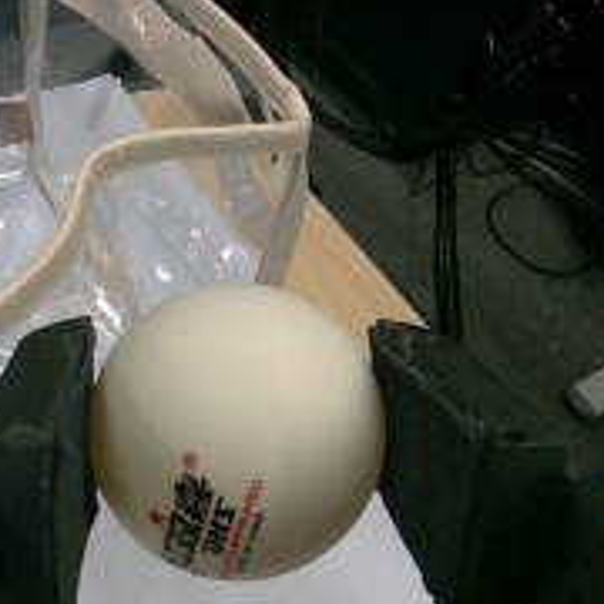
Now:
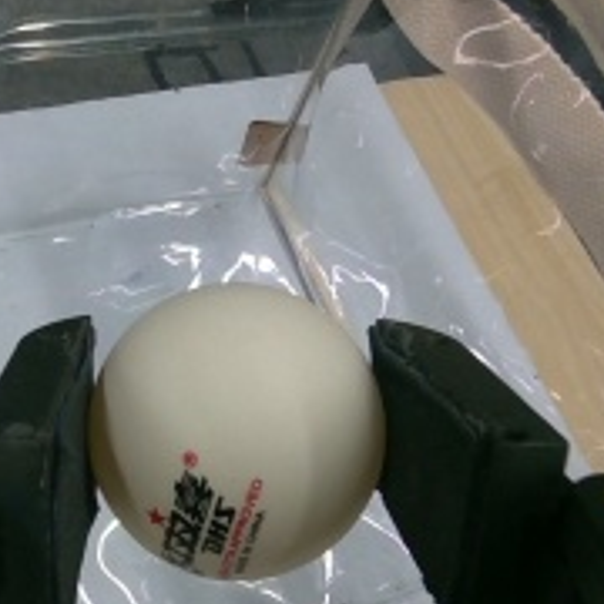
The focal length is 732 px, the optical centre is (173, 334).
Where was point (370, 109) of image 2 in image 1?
[121, 108]
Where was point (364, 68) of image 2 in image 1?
[113, 82]
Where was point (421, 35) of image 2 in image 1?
out of view
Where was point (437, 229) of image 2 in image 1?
[180, 188]
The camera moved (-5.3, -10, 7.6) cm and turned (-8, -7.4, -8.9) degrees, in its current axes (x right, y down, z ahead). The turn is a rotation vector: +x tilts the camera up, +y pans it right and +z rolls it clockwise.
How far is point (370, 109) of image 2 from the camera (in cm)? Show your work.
In image 1: (121, 108)
Lens distortion: small
Corrected for the turn = (121, 108) rotated by (8, 7.4, 8.9) degrees = (261, -8)
Parallax in y = -8 - 109 = -117 px
Pixels from centre = -8 - 334 = -342 px
Depth = (focal length × move down - pixels from centre × move ahead) / parallax = (732 × (-10) - (-342) × 7.6) / (-117) = (-7320 - (-2599.2)) / (-117) = -4720.8 / (-117) = 40.3 cm
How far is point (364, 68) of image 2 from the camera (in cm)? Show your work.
In image 1: (113, 82)
Lens distortion: small
Corrected for the turn = (113, 82) rotated by (8, 7.4, 8.9) degrees = (257, -38)
Parallax in x = 257 - 364 = -107 px
Pixels from centre = 257 - 173 = 84 px
Depth = (focal length × move right - pixels from centre × move ahead) / parallax = (732 × (-5.3) - 84 × 7.6) / (-107) = (-3879.6 - 638.4) / (-107) = -4518 / (-107) = 42.2 cm
